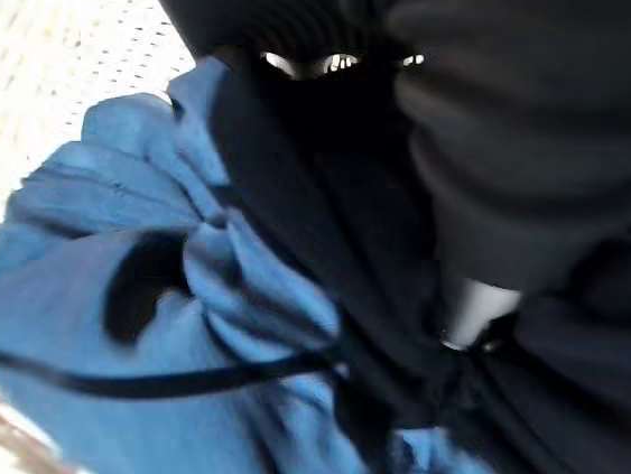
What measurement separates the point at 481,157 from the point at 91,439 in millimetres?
111

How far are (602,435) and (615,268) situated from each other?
0.129 ft

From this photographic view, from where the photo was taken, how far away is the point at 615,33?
0.047 meters

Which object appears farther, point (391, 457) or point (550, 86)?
point (391, 457)

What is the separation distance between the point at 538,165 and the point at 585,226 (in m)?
0.018

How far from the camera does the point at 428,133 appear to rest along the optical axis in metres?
0.072

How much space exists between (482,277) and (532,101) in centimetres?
4.2

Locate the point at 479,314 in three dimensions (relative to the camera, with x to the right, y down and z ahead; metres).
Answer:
(0.045, 0.021, 0.094)

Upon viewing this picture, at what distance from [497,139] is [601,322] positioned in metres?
0.055

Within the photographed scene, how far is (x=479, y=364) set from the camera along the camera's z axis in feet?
0.338

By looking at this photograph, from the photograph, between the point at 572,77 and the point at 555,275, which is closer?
the point at 572,77

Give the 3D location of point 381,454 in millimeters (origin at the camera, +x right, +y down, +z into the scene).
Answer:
(17, 57, 88)

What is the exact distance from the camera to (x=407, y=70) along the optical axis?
7.1cm

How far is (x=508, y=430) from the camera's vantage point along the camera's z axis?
3.65 inches

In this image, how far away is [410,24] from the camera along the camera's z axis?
0.064m

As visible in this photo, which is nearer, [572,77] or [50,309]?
[572,77]

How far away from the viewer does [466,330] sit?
0.330 feet

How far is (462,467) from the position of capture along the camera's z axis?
9.7 cm

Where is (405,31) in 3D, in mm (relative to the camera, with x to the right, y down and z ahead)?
(16, -37, 67)

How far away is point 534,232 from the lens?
0.072 meters
